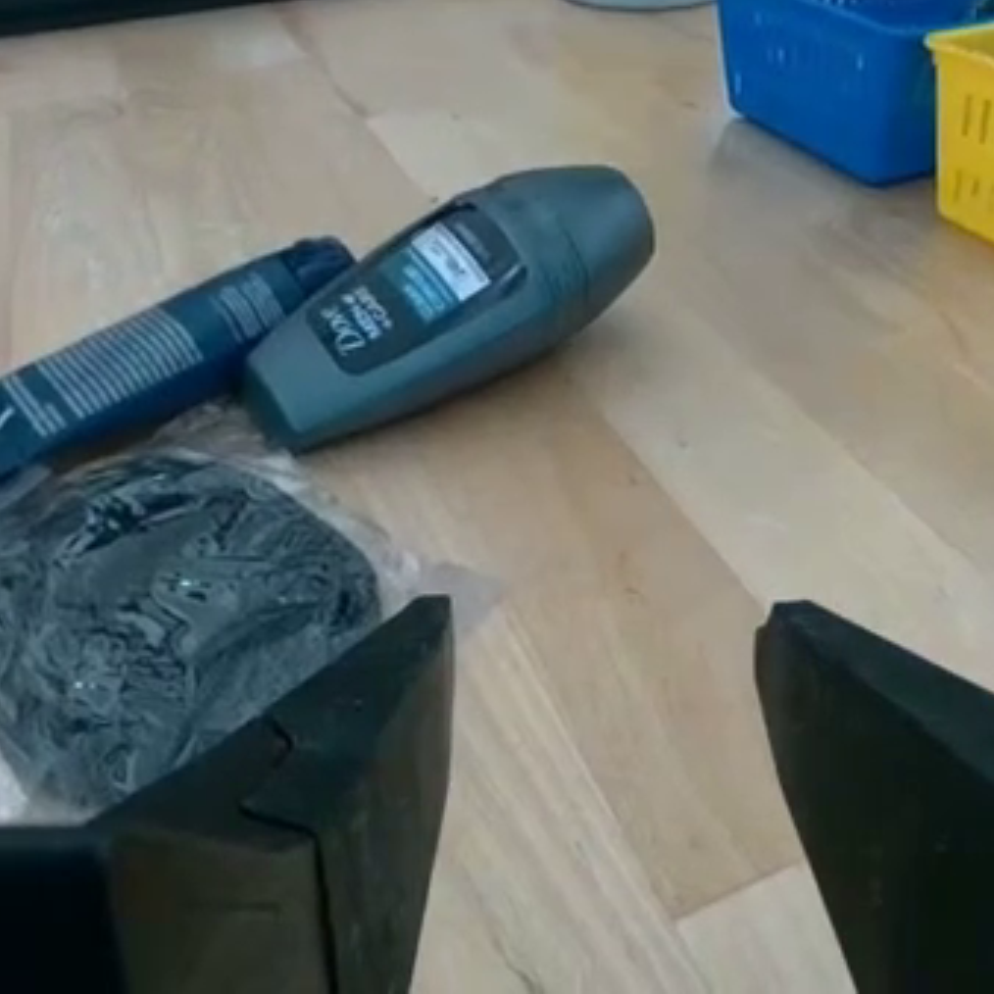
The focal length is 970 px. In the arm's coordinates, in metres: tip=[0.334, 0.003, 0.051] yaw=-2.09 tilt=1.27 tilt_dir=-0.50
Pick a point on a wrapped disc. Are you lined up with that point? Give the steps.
Wrapped disc: at (154, 598)
Going straight down, the gripper lands at: (610, 913)
Offset right in the image: about -0.080 m
Offset up in the image: about 0.052 m
Image right, in the arm's axes = (cos(yaw), sin(yaw)) = (cos(-2.09), sin(-2.09)) = (-0.496, -0.868)
Image up, in the arm's axes = (-sin(yaw), cos(yaw)) = (0.868, -0.496)
Move = offset right * image right + offset up * image up = -0.080 * (-0.496, -0.868) + 0.052 * (0.868, -0.496) = (0.085, 0.044) m
Goal = tip + move = (0.334, 0.003) + (0.085, 0.044) = (0.419, 0.047) m
Distance to move = sqrt(0.085^2 + 0.044^2) = 0.096 m
Lined up (within 0.02 m)? 0.096 >= 0.02, so no
